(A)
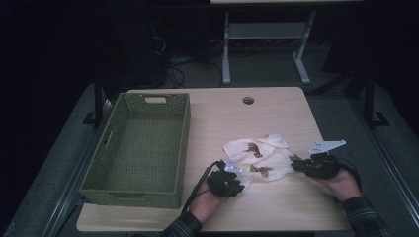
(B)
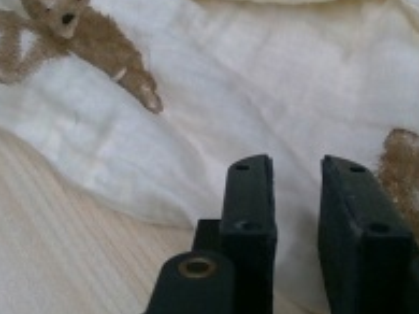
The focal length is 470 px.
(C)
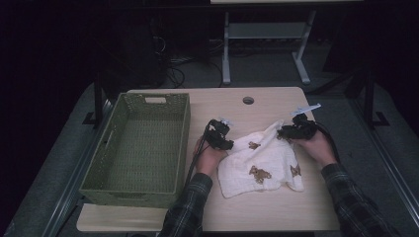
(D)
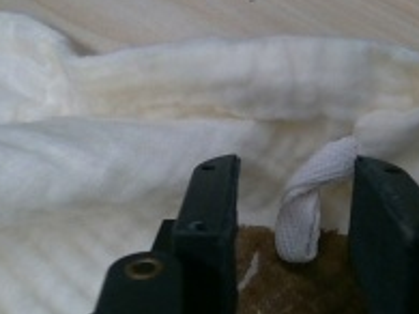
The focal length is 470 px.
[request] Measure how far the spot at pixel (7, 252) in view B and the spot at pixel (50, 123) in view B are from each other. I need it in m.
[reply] 0.041 m.
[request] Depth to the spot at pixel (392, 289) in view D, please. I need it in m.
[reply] 0.074 m.
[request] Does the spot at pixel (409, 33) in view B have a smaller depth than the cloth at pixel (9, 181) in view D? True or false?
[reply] False.
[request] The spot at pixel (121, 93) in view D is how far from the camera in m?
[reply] 0.124 m.
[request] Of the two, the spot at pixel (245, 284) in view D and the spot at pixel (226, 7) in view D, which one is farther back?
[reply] The spot at pixel (226, 7) in view D.
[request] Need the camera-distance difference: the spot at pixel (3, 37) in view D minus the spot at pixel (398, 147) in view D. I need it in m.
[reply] 0.046 m.
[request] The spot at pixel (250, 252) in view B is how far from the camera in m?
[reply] 0.076 m.
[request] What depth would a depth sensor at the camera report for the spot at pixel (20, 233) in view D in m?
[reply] 0.119 m.
